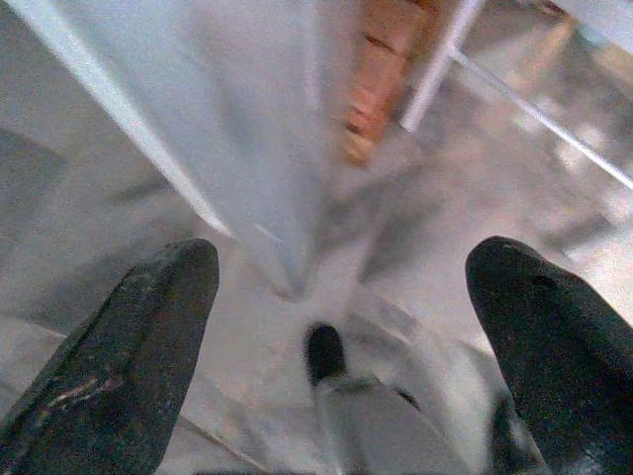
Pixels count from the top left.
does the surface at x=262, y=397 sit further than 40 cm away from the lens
yes

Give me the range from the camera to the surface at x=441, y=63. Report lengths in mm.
623 mm

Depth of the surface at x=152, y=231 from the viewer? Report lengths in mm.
726 mm

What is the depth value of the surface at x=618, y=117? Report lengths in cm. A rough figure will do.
79 cm

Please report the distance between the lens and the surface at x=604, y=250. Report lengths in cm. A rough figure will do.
71 cm

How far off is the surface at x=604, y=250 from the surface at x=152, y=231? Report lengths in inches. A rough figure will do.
32 in

